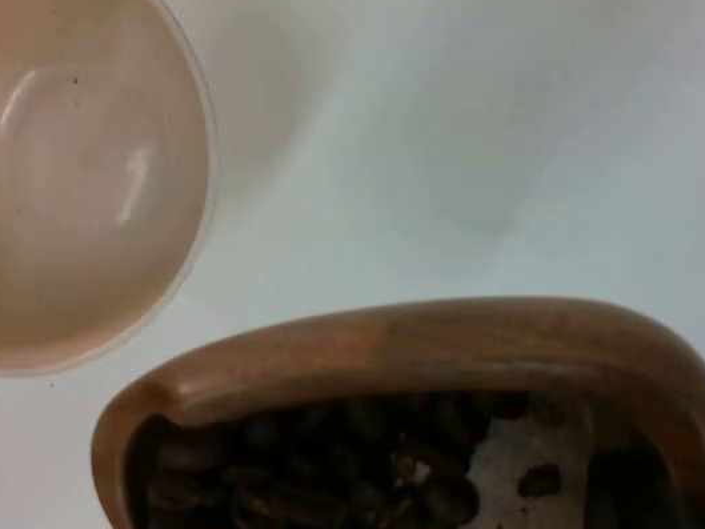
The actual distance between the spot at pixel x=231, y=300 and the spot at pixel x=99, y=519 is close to 5.1 inches.
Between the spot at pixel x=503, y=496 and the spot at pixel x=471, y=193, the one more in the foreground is the spot at pixel x=503, y=496.
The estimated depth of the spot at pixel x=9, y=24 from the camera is 13.4 inches.
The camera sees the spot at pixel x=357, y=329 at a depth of 4.4 inches.
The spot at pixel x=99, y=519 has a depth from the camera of 16.0 inches.
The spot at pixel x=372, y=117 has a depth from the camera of 14.9 inches.
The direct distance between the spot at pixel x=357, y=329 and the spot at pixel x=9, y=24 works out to 11.3 inches.
